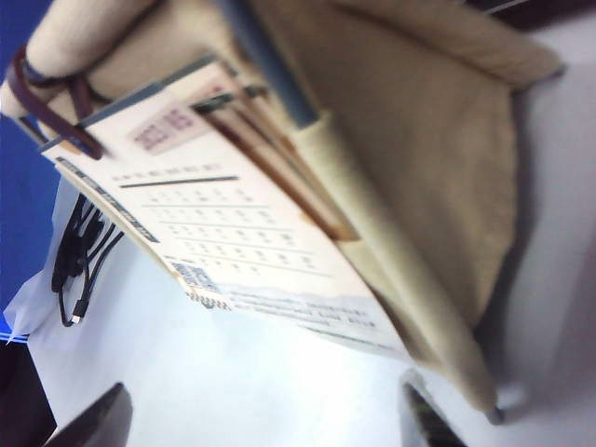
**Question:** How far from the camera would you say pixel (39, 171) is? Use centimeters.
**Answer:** 55.1cm.

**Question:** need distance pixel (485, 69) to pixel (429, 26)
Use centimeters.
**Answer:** 3.6cm.

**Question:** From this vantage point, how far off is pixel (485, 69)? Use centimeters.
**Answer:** 14.1cm.

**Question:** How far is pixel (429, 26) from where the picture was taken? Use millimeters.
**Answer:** 117mm.

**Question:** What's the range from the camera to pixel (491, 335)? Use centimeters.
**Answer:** 15.1cm.

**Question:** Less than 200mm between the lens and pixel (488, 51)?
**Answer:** Yes.

